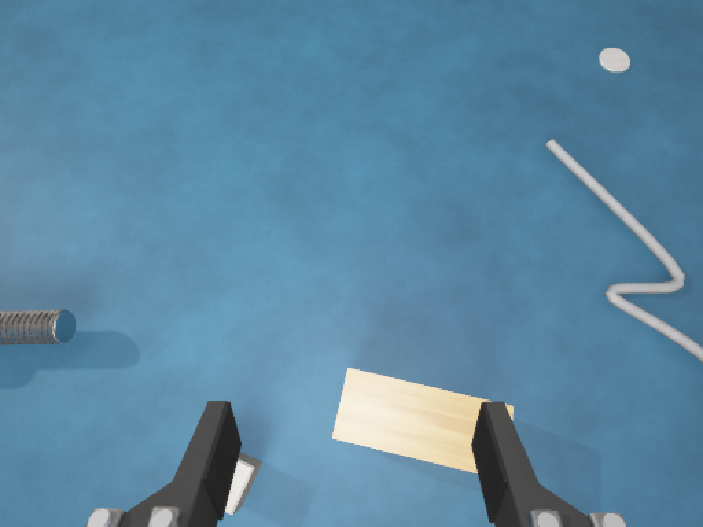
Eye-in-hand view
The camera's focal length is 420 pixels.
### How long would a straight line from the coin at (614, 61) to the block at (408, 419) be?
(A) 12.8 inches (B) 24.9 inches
A

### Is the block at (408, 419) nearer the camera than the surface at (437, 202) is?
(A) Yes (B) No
A

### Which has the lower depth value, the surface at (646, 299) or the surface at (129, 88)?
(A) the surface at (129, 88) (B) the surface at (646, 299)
B

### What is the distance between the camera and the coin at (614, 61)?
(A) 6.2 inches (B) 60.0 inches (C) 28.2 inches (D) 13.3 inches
D

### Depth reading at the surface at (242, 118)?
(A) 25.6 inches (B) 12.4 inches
B

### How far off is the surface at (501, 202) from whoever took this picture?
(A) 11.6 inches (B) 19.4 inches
A

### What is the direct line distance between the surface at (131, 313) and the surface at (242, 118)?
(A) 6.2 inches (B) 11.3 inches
A

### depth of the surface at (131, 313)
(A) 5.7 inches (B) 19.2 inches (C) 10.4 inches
C

